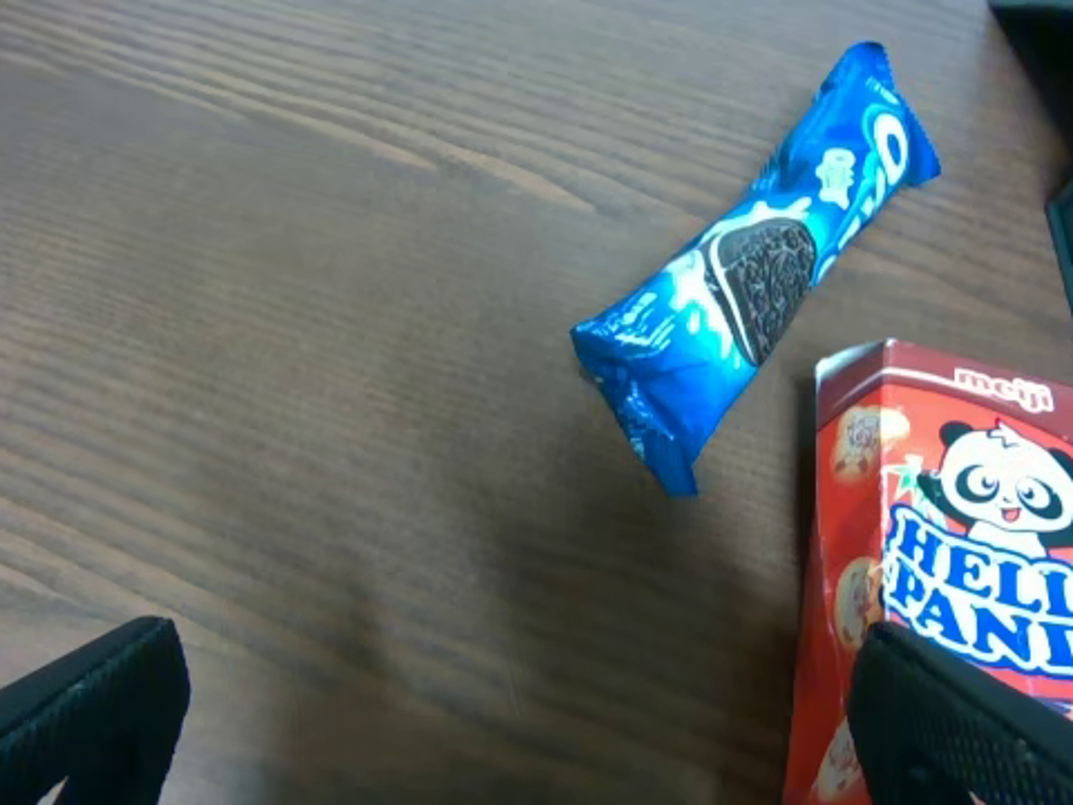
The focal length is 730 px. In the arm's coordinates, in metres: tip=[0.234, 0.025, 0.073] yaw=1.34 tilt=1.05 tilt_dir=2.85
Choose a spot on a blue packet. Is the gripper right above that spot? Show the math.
Blue packet: at (673, 347)
Spot straight below the gripper: (469, 756)
Error right in the image ≈ 0.046 m
Error up in the image ≈ 0.089 m
Image right, in the arm's axes = (cos(yaw), sin(yaw)) = (cos(1.34), sin(1.34)) = (0.229, 0.973)
Image up, in the arm's axes = (-sin(yaw), cos(yaw)) = (-0.973, 0.229)
Move = error right * image right + error up * image up = 0.046 * (0.229, 0.973) + 0.089 * (-0.973, 0.229) = (-0.076, 0.065) m
Target = tip + move = (0.234, 0.025) + (-0.076, 0.065) = (0.158, 0.090) m
Distance to move = sqrt((-0.076)^2 + 0.065^2) = 0.100 m
Lined up (within 0.02 m)? 0.100 >= 0.02, so no
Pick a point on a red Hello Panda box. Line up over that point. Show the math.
Red Hello Panda box: at (977, 544)
Spot straight below the gripper: (469, 756)
Error right in the image ≈ 0.106 m
Error up in the image ≈ 0.037 m
Image right, in the arm's axes = (cos(yaw), sin(yaw)) = (cos(1.34), sin(1.34)) = (0.229, 0.973)
Image up, in the arm's axes = (-sin(yaw), cos(yaw)) = (-0.973, 0.229)
Move = error right * image right + error up * image up = 0.106 * (0.229, 0.973) + 0.037 * (-0.973, 0.229) = (-0.012, 0.112) m
Target = tip + move = (0.234, 0.025) + (-0.012, 0.112) = (0.222, 0.137) m
Distance to move = sqrt((-0.012)^2 + 0.112^2) = 0.113 m
Lined up already (within 0.02 m)? 0.113 >= 0.02, so no
